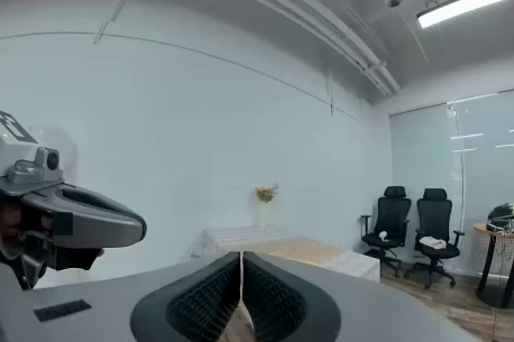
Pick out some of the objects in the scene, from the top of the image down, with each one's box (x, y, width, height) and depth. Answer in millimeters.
1. black office chair: [361, 186, 51, 91], 1952 mm
2. white flower vase: [257, 201, 11, 27], 1328 mm

